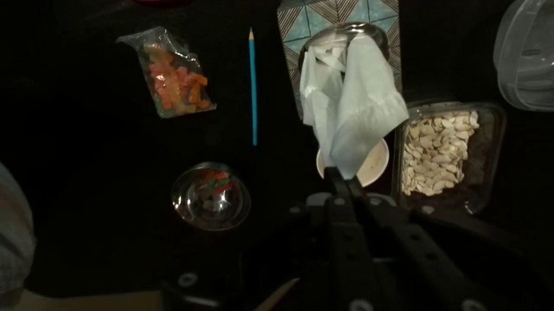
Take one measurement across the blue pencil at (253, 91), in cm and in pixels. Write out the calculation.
Physical size ≈ 17.3 cm
Opposite edges: (251, 28), (255, 145)
Size in the image = √((255 − 251)² + (145 − 28)²) = 117 px
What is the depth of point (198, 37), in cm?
42.8
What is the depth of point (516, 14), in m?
0.344
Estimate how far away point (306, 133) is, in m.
0.496
